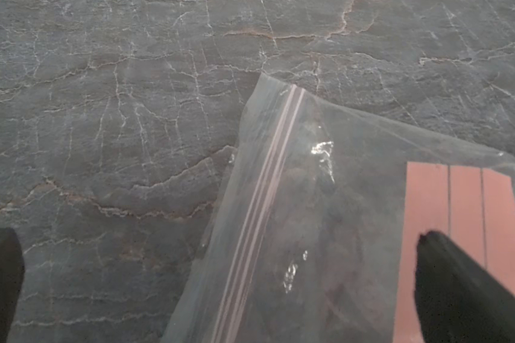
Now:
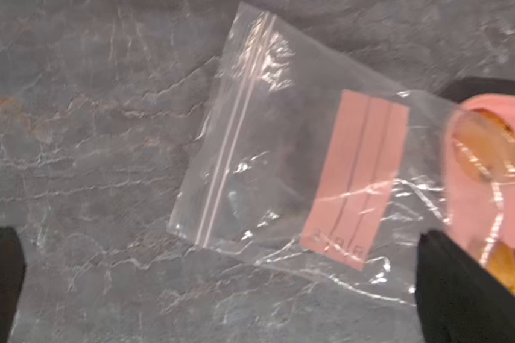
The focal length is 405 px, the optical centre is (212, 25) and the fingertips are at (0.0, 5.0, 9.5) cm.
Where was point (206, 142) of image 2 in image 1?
[212, 245]
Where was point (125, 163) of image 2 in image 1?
[87, 285]
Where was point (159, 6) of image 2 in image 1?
[165, 86]
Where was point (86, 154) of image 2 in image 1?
[33, 267]
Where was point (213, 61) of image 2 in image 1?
[226, 151]
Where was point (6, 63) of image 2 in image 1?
out of view
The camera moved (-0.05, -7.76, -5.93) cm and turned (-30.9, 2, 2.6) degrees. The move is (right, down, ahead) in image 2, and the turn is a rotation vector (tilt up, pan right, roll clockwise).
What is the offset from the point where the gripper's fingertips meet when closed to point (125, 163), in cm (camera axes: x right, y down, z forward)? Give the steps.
Same point in image 1: (87, 285)
Lens distortion: small
With the camera's turn undone = (87, 285) rotated by (30.9, -2, -2.6) degrees = (98, 43)
Disparity in y = 43 − 163 = -120 px
Pixels from centre = 43 − 25 = 18 px
Depth = (focal length × move down − pixels from centre × move ahead) ÷ disparity = (405 × (-7.76) − 18 × (-5.93)) ÷ (-120) = (-3142.8 − (-106.74)) ÷ (-120) = -3036.06 ÷ (-120) = 25.3 cm
Right of the camera ≈ -5.4 cm
Down from the camera ≈ 8.1 cm
From the fingertips = (right, down, depth) − fingertips = (-5.4, 8.1, 25.3) − (0.0, 5.0, 9.5) = (-5.4, 3.1, 15.8) cm
Between the fingers? no
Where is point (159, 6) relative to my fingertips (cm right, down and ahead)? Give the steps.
Same point in image 1: (165, 86)
Lens distortion: small
With the camera's turn undone = (165, 86) rotated by (30.9, -2, -2.6) degrees = (144, -139)
Disparity in y = -139 − 6 = -145 px
Pixels from centre = -139 − 25 = -164 px
Depth = (focal length × move down − pixels from centre × move ahead) ÷ disparity = (405 × (-7.76) − (-164) × (-5.93)) ÷ (-145) = (-3142.8 − 972.52) ÷ (-145) = -4115.32 ÷ (-145) = 28.4 cm
Right of the camera = (x − centre x) × depth ÷ focal length = (159 − 212) × 28.4 ÷ 405 = -3.7 cm
Down from the camera = (y − centre y) × depth ÷ focal length = (6 − 25) × 28.4 ÷ 405 = -1.3 cm
From the fingertips = (right, down, depth) − fingertips = (-3.7, -1.3, 28.4) − (0.0, 5.0, 9.5) = (-3.7, -6.3, 18.9) cm
Between the fingers? no
